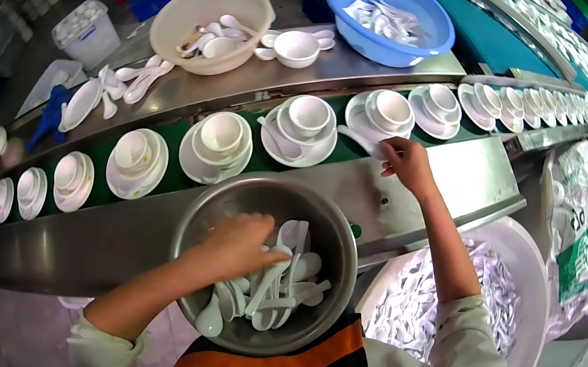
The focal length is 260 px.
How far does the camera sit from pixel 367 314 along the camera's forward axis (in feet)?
1.786

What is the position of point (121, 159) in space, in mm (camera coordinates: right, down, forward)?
(-345, -49, 448)

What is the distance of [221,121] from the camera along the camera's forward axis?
1.625 ft

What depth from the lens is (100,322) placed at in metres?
0.213

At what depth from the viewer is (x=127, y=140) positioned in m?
0.458

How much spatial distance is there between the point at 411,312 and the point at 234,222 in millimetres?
765

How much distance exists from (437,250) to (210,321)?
0.340m

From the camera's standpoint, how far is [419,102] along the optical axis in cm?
55.7

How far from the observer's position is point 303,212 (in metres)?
0.409

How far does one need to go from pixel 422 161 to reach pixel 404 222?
0.477 ft

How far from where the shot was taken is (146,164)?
1.551ft

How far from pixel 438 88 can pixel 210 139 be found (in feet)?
1.698

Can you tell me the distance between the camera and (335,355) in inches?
9.36

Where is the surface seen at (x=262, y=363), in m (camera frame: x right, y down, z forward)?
(-0.031, 0.203, 0.246)

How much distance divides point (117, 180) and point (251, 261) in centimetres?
38.4

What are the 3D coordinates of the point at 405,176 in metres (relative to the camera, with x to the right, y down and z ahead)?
(0.171, -0.010, 0.378)

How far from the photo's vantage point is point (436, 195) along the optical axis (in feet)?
1.150

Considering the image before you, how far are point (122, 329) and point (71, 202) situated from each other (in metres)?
0.413
